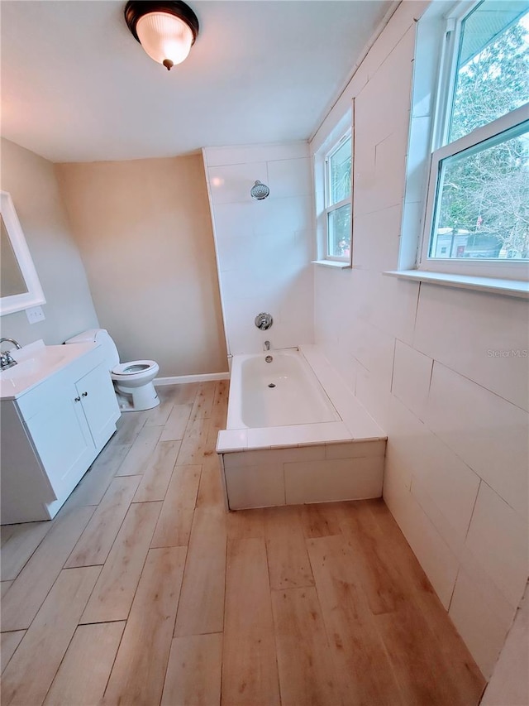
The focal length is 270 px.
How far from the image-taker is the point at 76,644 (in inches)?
40.6

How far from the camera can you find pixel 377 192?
52.9 inches

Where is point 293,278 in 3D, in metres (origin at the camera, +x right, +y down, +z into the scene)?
(0.29, -0.76, 2.76)

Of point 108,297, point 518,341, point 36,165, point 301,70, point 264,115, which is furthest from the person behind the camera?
point 108,297

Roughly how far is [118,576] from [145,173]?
10.1ft

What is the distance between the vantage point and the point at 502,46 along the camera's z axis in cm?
79

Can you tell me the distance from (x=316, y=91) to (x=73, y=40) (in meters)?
1.27

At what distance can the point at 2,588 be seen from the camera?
1.23m

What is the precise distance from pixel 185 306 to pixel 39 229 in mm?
1345

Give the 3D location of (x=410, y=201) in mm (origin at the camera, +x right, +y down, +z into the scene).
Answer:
(614, -637, 1139)

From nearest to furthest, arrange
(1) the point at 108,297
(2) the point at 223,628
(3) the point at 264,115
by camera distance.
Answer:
(2) the point at 223,628, (3) the point at 264,115, (1) the point at 108,297

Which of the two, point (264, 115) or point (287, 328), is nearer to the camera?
point (264, 115)

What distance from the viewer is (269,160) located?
7.92 feet

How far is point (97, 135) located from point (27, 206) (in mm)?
806

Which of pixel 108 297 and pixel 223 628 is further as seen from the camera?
pixel 108 297

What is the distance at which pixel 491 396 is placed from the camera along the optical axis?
0.79 meters

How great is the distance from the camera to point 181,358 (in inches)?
124

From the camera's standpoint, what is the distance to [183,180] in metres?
2.61

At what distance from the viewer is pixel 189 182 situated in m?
2.62

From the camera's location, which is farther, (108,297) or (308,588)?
(108,297)

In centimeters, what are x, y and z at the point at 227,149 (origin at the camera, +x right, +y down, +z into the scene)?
(-32, -178, 237)

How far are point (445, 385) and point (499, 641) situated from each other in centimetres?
78

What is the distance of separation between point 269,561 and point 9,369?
197cm
